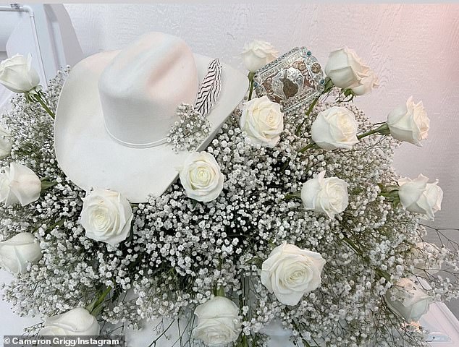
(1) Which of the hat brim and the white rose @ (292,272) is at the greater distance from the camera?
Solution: the hat brim
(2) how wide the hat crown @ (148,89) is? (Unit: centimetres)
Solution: 18 centimetres
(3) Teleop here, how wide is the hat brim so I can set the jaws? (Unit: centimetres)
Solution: 30 centimetres
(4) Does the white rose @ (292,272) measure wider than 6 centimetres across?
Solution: yes
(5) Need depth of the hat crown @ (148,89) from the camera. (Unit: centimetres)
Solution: 98 centimetres
